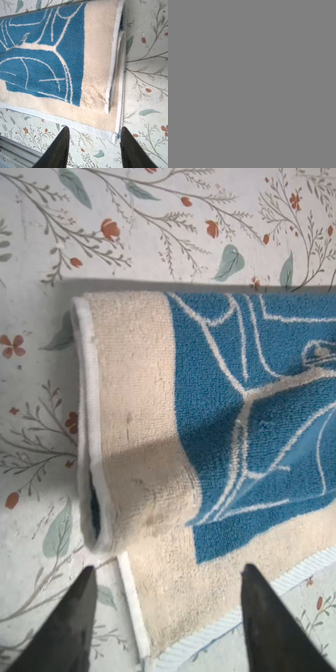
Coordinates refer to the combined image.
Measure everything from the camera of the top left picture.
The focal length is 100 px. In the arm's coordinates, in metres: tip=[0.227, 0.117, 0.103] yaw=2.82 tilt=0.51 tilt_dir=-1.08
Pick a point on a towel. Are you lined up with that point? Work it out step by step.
Towel: at (41, 54)
Spot straight below the gripper: (112, 100)
Gap right in the picture ~ -0.121 m
Gap up in the picture ~ 0.068 m
Picture right, in the arm's axes = (cos(yaw), sin(yaw)) = (cos(2.82), sin(2.82)) = (-0.949, 0.316)
Picture up, in the arm's axes = (-sin(yaw), cos(yaw)) = (-0.316, -0.949)
Move = gap right * picture right + gap up * picture up = -0.121 * (-0.949, 0.316) + 0.068 * (-0.316, -0.949) = (0.093, -0.103) m
New position = tip + move = (0.227, 0.117) + (0.093, -0.103) = (0.320, 0.014) m
Length of the move = sqrt(0.093**2 + (-0.103)**2) = 0.139 m
Lined up (within 0.02 m)? 0.139 >= 0.02, so no
